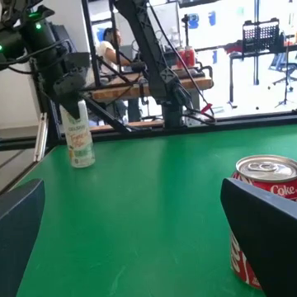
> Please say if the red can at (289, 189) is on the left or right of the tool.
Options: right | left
right
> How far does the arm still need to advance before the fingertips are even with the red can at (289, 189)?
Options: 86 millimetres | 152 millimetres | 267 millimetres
86 millimetres
